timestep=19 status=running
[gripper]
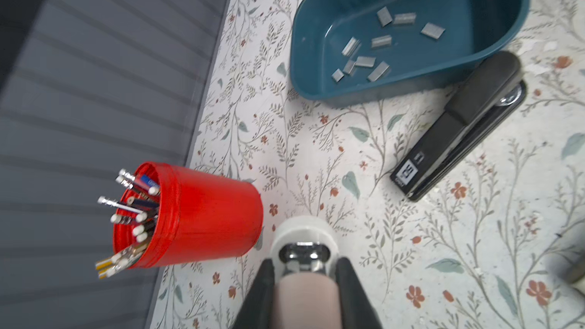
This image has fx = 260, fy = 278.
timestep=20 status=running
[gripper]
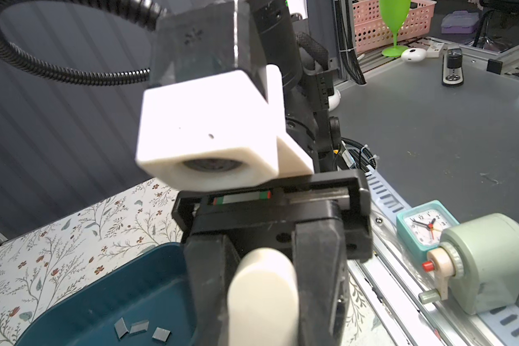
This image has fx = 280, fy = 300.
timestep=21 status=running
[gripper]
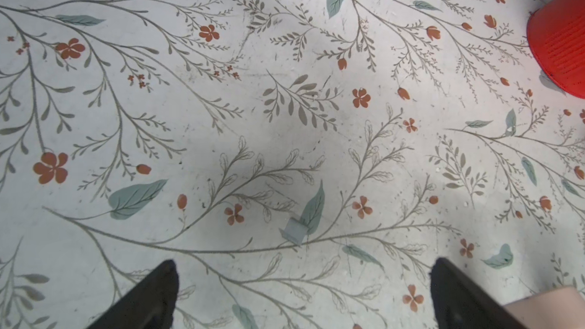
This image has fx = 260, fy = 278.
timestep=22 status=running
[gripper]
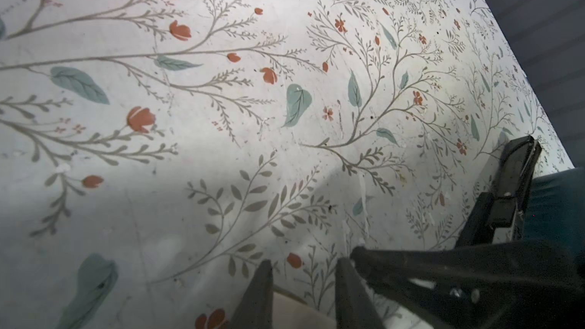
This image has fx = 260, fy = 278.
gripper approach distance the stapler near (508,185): 150 millimeters
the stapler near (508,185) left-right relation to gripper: right
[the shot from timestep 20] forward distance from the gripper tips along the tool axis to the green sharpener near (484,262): 123 millimeters
